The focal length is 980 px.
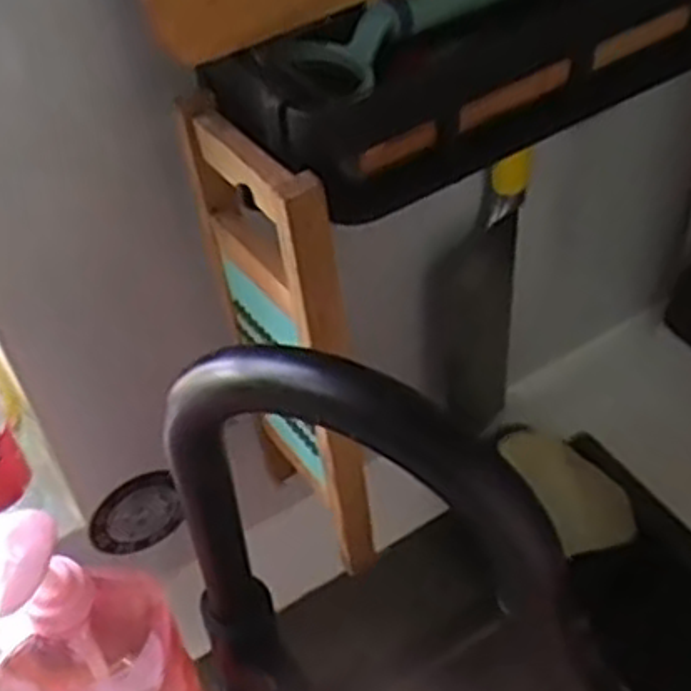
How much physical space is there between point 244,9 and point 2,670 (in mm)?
348

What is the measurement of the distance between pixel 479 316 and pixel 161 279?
27.2 cm

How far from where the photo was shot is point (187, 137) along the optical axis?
1.446 ft

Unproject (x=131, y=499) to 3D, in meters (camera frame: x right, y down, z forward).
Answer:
(-0.147, 0.106, 0.658)

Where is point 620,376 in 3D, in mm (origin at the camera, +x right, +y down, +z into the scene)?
(230, 28, 821)

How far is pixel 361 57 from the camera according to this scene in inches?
19.19

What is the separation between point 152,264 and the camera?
22.83 inches

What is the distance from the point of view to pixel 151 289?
1.898 feet

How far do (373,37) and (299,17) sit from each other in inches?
2.85

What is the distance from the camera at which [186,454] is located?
435 mm

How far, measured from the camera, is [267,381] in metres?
0.366

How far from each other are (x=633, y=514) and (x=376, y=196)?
41.5cm

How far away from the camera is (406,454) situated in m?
0.355

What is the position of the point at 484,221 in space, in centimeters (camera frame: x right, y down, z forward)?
(9.2, -8.1, 66.0)

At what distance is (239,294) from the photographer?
49.5 centimetres

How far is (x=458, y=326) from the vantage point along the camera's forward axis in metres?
0.747
